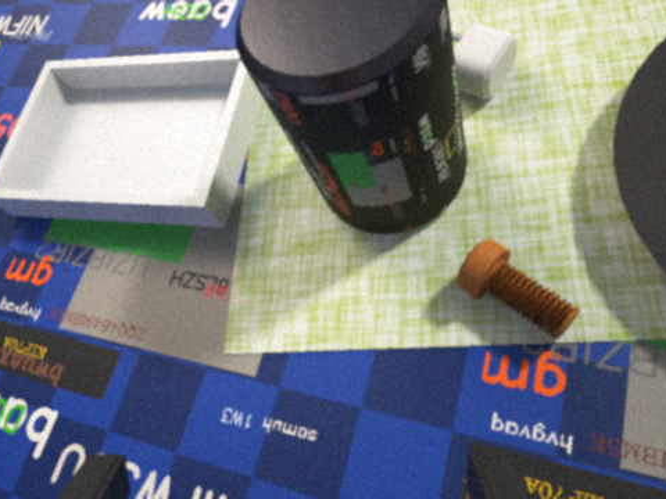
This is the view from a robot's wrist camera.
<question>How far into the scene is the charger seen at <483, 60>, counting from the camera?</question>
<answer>26.4 centimeters</answer>
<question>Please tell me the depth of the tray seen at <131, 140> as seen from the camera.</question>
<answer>33.9 centimeters</answer>
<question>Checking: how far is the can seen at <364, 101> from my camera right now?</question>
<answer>17.9 centimeters</answer>
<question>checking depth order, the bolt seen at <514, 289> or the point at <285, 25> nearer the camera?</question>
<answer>The point at <285, 25></answer>
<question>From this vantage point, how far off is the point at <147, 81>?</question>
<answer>35.0 centimeters</answer>
